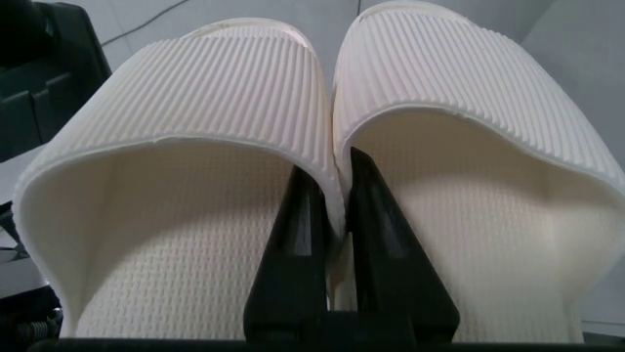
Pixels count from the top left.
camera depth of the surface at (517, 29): 42.3 cm.
